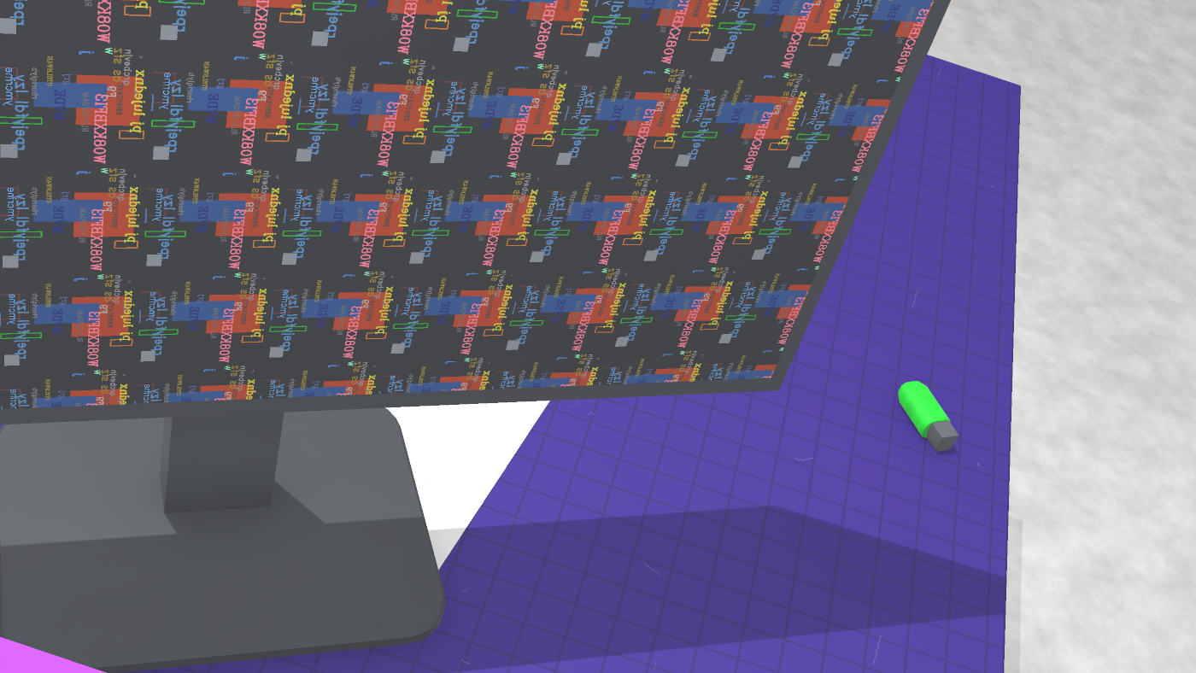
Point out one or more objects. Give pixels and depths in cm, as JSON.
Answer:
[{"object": "monitor", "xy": [378, 273], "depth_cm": 73.9}]

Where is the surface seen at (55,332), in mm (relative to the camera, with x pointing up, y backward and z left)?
(2, -710, 243)

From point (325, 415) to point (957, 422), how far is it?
418mm

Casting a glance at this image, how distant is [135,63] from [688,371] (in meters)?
0.35

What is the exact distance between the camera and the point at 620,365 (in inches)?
32.80

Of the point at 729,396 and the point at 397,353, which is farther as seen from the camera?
the point at 729,396

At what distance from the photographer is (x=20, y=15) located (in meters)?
0.60

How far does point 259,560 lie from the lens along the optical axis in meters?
0.82

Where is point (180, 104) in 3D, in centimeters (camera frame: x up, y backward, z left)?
(9.4, -64.4, 16.9)

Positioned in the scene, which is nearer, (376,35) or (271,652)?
(376,35)

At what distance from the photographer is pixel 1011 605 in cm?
204.4

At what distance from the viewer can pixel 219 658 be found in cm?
77.9

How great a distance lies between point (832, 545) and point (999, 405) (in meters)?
0.20

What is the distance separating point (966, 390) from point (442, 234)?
47.7cm

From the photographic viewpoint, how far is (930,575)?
0.94 meters

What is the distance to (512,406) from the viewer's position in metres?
0.96

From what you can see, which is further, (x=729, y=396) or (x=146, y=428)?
(x=729, y=396)

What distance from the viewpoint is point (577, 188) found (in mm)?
736
